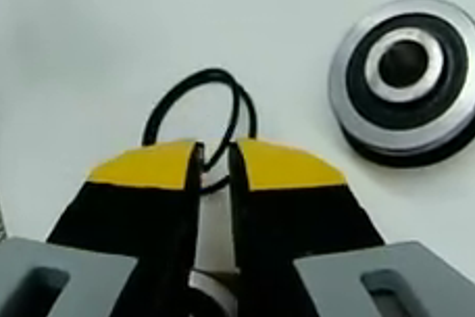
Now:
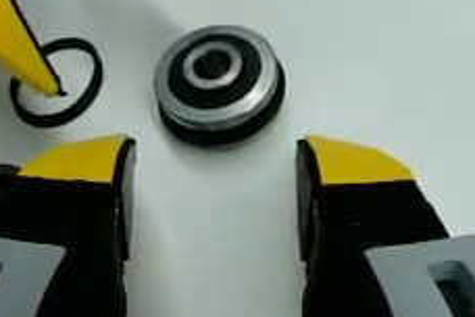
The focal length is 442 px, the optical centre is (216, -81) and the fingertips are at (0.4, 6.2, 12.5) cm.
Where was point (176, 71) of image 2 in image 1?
[356, 85]
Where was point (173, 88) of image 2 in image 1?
[358, 106]
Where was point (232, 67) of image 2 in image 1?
[430, 63]
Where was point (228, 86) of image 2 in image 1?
[429, 91]
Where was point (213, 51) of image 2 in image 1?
[395, 45]
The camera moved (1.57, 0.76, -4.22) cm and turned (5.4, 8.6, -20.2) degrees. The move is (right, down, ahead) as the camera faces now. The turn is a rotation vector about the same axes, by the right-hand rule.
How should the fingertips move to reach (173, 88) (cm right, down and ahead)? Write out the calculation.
Match in image 1: (358, 106)
Lens distortion: too large to triangulate
Depth ≈ 13.7 cm
Right of the camera ≈ -1.4 cm
Down from the camera ≈ 5.5 cm
Offset = (right, down, depth) - fingertips = (-1.4, 5.5, 13.7) - (0.4, 6.2, 12.5) = (-1.8, -0.7, 1.2) cm
Is that point where the fingertips would close? maybe
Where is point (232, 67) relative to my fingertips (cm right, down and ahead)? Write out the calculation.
Match in image 1: (430, 63)
Lens distortion: too large to triangulate
Depth ≈ 13.7 cm
Right of the camera ≈ 0.5 cm
Down from the camera ≈ 4.8 cm
Offset = (right, down, depth) - fingertips = (0.5, 4.8, 13.7) - (0.4, 6.2, 12.5) = (0.1, -1.4, 1.2) cm
Is that point where the fingertips would close? maybe
